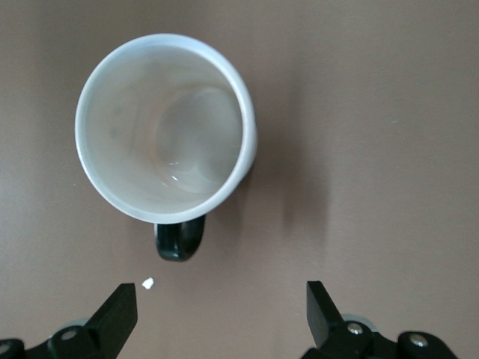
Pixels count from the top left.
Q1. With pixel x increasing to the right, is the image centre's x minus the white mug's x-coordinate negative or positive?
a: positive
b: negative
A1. a: positive

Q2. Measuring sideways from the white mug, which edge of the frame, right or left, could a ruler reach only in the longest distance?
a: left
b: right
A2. b: right

